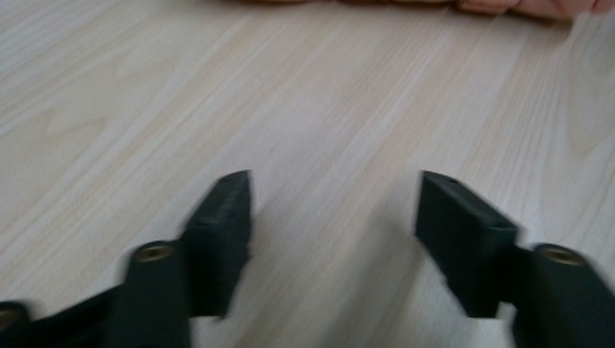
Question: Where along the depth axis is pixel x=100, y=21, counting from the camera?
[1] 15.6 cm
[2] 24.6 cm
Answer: 1

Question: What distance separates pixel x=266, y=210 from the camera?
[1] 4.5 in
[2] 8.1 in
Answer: 1

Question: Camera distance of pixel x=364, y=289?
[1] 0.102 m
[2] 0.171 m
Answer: 1

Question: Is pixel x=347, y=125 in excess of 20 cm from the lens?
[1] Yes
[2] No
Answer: 2

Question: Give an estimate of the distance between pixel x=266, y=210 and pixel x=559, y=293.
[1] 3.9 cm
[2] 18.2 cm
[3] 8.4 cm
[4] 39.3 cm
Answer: 3

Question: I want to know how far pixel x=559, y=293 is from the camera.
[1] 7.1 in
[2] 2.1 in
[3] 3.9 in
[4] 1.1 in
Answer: 2

